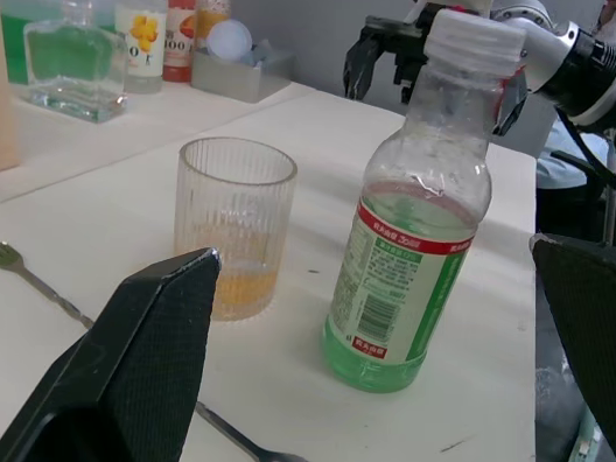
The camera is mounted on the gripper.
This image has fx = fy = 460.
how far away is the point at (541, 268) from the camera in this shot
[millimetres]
95 mm
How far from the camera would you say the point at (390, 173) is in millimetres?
209 mm
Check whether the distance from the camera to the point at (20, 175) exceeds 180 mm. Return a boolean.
true
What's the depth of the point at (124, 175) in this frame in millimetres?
420 mm
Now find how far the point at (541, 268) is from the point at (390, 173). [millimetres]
120 mm
